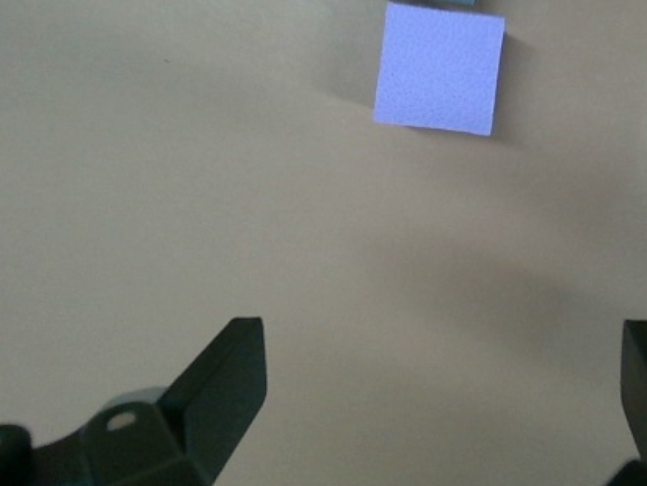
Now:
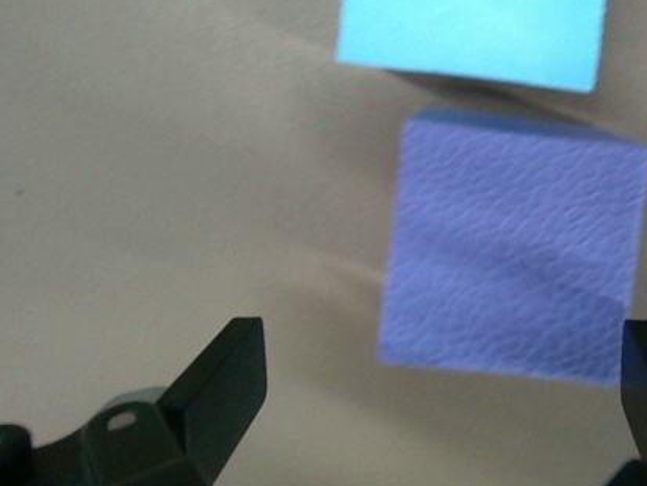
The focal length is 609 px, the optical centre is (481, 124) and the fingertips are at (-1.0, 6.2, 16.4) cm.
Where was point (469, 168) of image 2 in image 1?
[417, 26]
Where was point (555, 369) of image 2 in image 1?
[459, 126]
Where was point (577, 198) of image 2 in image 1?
[468, 41]
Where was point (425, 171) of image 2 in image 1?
[396, 28]
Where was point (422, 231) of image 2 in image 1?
[395, 58]
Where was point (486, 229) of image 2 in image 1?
[425, 57]
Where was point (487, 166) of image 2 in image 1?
[426, 26]
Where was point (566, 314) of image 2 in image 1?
[464, 98]
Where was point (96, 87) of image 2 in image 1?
out of view
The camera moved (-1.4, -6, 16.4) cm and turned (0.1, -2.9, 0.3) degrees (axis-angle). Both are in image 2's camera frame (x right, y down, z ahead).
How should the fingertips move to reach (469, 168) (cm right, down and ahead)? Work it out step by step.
Same point in image 1: (417, 26)
Lens distortion: small
Corrected for the turn = (417, 26) rotated by (-0.1, 2.9, -0.3) degrees = (448, 28)
Shift in y = 28 - 168 = -140 px
Pixels from centre = 28 - 124 = -96 px
Depth = (focal length * move down - pixels from centre * move ahead) / shift = (609 * (-6) - (-96) * 16.4) / (-140) = (-3654 - (-1574.4)) / (-140) = -2079.6 / (-140) = 14.9 cm
Right of the camera = (x - centre x) * depth / focal length = (469 - 481) * 14.9 / 609 = -0.3 cm
Down from the camera = (y - centre y) * depth / focal length = (168 - 124) * 14.9 / 609 = 1.1 cm
From the fingertips = (right, down, depth) - fingertips = (-0.3, 1.1, 14.9) - (-1.0, 6.2, 16.4) = (0.7, -5.1, -1.5) cm
Between the fingers? no
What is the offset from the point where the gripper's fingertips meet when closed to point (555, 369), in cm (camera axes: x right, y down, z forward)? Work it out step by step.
Same point in image 1: (459, 126)
Lens distortion: small
Corrected for the turn = (459, 126) rotated by (-0.1, 2.9, -0.3) degrees = (490, 127)
Shift in y = 127 - 369 = -242 px
Pixels from centre = 127 - 124 = 3 px
Depth = (focal length * move down - pixels from centre * move ahead) / shift = (609 * (-6) - 3 * 16.4) / (-242) = (-3654 - 49.2) / (-242) = -3703.2 / (-242) = 15.3 cm
Right of the camera = (x - centre x) * depth / focal length = (555 - 481) * 15.3 / 609 = 1.9 cm
Down from the camera = (y - centre y) * depth / focal length = (369 - 124) * 15.3 / 609 = 6.2 cm
From the fingertips = (right, down, depth) - fingertips = (1.9, 6.2, 15.3) - (-1.0, 6.2, 16.4) = (2.9, 0.0, -1.1) cm
Between the fingers? maybe
